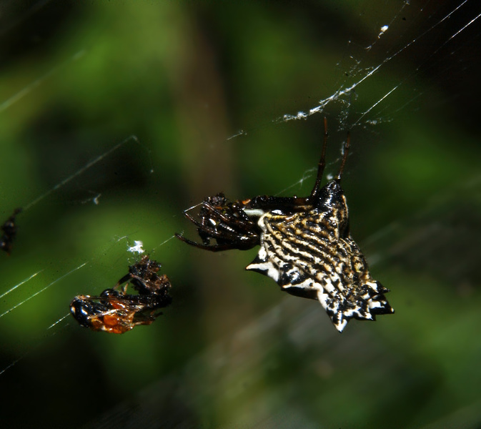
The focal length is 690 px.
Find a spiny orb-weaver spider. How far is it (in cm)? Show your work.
Pixel: (300, 244)
Endpoints: (208, 197), (392, 309)
Size in the image = √((392 − 208)² + (309 − 197)²) = 215 px
Physical size ≈ 1.1 cm
Depth = focal length × physical size ÷ size in the image = 690 × 1.1 ÷ 215 = 3.5 cm
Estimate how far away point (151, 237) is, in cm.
4.1
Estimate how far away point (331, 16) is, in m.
0.048
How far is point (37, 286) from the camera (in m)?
0.039
